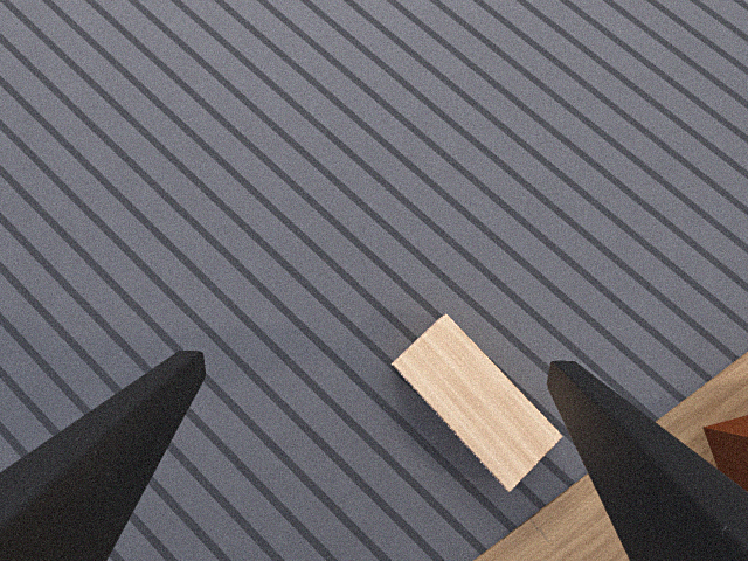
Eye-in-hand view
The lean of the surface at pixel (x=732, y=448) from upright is 0 degrees.
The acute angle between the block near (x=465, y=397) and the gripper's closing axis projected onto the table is 46 degrees.
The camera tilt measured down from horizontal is 80 degrees.
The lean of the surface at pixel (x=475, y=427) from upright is 90 degrees.
